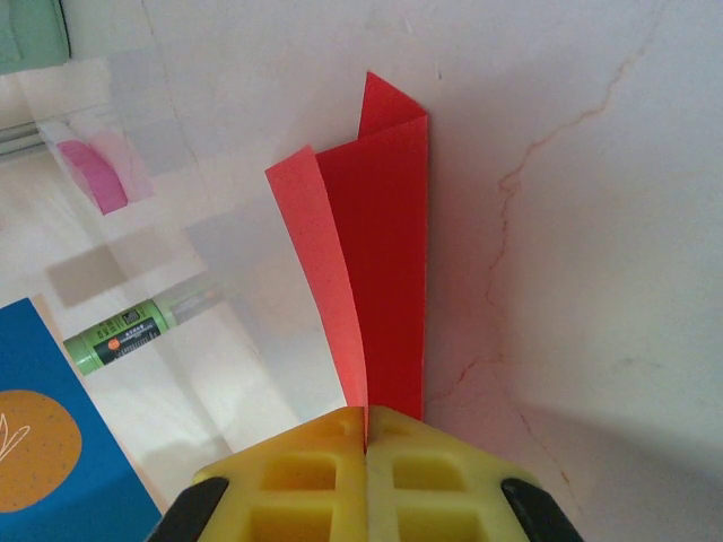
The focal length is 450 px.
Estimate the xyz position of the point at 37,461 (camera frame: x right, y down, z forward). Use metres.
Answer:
(-0.451, 0.267, 0.617)

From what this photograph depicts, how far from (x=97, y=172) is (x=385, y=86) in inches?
13.96

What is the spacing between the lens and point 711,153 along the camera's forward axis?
0.057m

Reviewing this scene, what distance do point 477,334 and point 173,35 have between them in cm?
15.1

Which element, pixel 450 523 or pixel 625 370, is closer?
pixel 450 523

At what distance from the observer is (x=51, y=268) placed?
0.686 m

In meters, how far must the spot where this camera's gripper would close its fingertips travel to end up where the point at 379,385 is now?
0.019

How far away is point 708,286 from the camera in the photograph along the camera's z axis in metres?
0.064

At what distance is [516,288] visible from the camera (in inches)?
3.64

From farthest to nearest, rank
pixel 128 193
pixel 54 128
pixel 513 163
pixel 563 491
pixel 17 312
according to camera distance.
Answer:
pixel 17 312, pixel 54 128, pixel 128 193, pixel 563 491, pixel 513 163

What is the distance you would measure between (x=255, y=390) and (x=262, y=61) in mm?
272

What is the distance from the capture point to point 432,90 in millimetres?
86

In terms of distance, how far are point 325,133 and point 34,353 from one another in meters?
0.727

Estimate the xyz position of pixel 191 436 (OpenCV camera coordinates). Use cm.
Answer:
(-26.8, 26.4, 70.6)

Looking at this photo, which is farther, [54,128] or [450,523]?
[54,128]

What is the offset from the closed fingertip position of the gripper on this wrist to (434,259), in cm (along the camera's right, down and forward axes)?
(1.7, -3.7, 1.4)

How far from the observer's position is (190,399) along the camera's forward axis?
0.718 metres

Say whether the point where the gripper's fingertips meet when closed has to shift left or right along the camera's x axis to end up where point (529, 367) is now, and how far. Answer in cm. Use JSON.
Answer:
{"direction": "right", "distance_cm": 3.7}

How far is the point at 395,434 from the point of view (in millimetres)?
80

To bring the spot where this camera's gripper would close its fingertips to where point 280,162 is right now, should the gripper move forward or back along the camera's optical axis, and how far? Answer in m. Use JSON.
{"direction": "forward", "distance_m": 0.047}

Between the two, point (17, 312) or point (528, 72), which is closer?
point (528, 72)

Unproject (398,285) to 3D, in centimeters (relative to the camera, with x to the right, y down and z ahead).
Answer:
(0.9, 0.3, 10.1)

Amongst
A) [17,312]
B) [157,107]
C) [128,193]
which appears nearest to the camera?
[157,107]

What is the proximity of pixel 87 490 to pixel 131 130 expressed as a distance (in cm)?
59.8

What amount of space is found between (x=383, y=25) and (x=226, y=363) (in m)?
0.344

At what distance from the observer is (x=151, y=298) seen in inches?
22.40

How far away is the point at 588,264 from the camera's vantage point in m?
0.078
